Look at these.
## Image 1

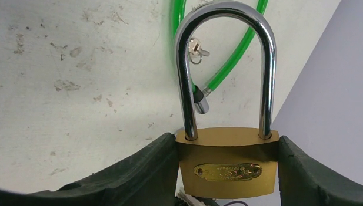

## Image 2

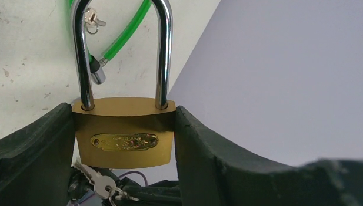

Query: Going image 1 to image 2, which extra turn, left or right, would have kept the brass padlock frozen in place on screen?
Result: Left.
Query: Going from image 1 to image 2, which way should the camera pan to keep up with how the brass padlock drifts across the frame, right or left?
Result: Left.
